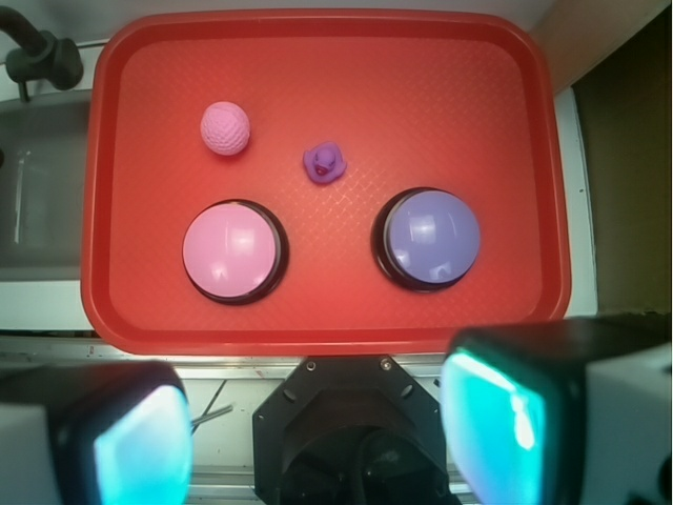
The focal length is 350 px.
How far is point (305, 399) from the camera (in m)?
0.255
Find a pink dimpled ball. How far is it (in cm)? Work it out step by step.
Position in the image: (226, 128)
Opposite edges: (225, 101), (225, 156)
Span in the image = 156 - 101 = 55 px
Real span ≈ 4.2 cm
Distance from the camera = focal length × real span / span in the image = 350 × 4.2 / 55 = 26.7 cm
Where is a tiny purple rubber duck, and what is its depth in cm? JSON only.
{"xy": [325, 162], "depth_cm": 26.9}
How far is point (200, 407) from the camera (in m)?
0.276
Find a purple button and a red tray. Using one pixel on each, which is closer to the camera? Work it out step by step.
Purple button: at (431, 236), depth ≈ 25.8 cm
Red tray: at (421, 83), depth ≈ 30.4 cm
Depths: 25.8 < 30.4
Answer: purple button
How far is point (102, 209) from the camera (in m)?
0.279
